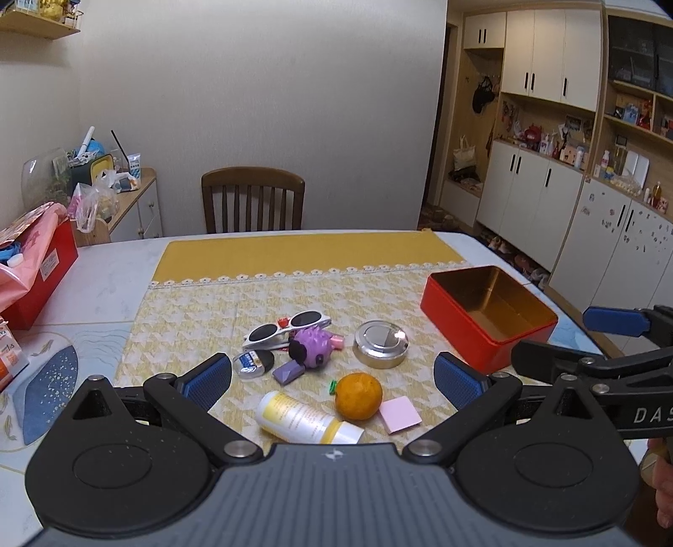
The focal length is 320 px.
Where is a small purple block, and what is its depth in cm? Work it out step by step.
Location: (290, 371)
Endpoints: (275, 379), (301, 365)
Apparent size = √((301 - 275)² + (379 - 365)²) = 30 px
Physical size ≈ 3.6 cm
Depth = focal length · physical size / apparent size = 320 · 3.6 / 30 = 38.4 cm
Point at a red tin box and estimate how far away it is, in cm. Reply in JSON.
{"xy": [482, 310], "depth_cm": 54.1}
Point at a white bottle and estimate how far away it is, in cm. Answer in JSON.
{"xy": [281, 415], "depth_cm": 28.1}
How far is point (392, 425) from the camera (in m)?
0.313
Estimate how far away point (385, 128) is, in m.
1.290
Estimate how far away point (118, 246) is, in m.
0.620
